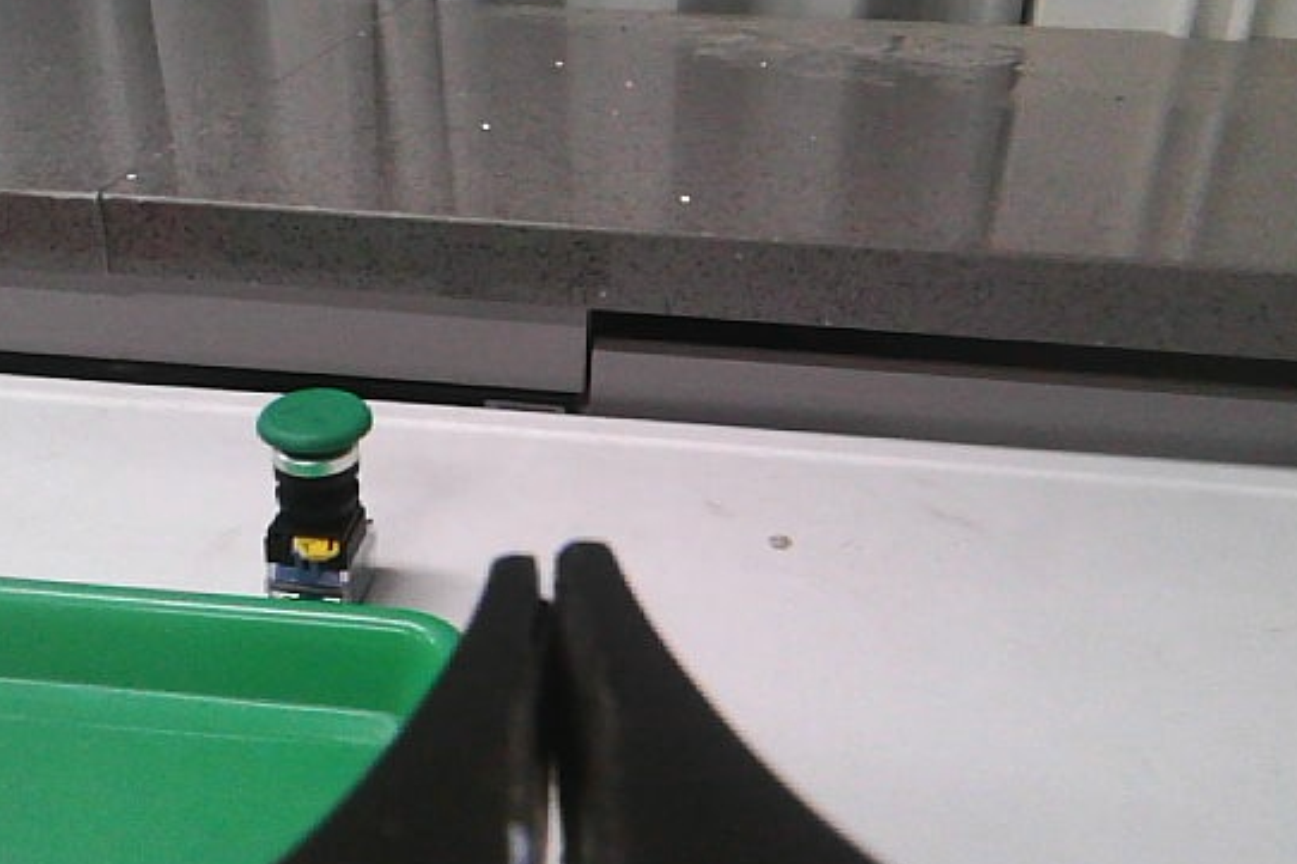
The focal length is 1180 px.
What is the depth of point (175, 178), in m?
0.564
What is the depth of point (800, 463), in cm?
52.6
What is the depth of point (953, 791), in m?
0.358
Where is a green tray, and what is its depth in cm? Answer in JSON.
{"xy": [8, 745], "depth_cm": 35.9}
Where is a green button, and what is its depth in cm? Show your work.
Position in the image: (312, 422)
Opposite edges: (257, 423), (369, 423)
Span in pixels = 369 − 257 = 112 px
Physical span ≈ 3.7 cm
Distance from the camera = focal length × physical span ÷ span in pixels = 1180 × 3.7 ÷ 112 = 39.0 cm
